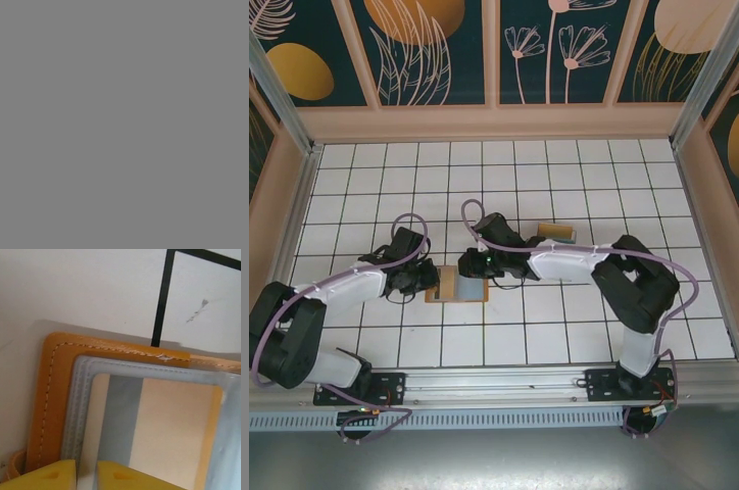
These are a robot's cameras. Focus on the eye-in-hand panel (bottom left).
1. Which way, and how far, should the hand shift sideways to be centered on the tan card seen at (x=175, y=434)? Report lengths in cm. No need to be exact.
Looks like 3cm right.
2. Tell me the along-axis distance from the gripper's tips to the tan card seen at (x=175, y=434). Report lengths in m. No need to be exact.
Still 0.02m.
